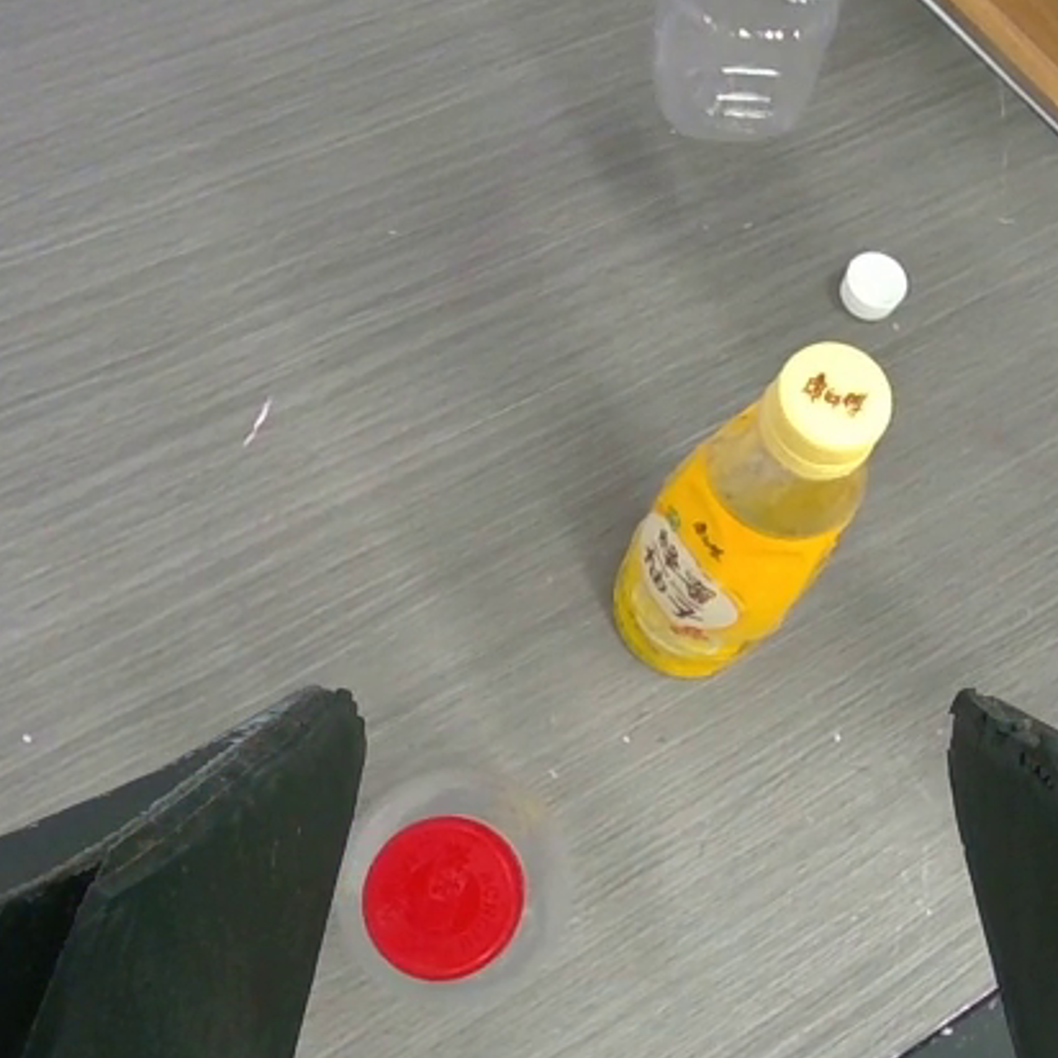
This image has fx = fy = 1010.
**Question:** Across, is the loose white cap seen at (874,288) bigger than 1 inch? (Y/N)
**Answer:** Y

**Question:** What's the distance to the loose white cap seen at (874,288) from the camera position?
**Answer:** 19.7 inches

**Question:** Distance of the yellow-orange bottle from the lens?
**Answer:** 11.9 inches

**Question:** Calculate the distance from the yellow-orange bottle seen at (728,550) to the loose white cap seen at (874,288).
**Answer:** 10.1 inches

**Question:** How far is the red cap seen at (442,897) from where the picture was taken?
**Answer:** 13.8 inches

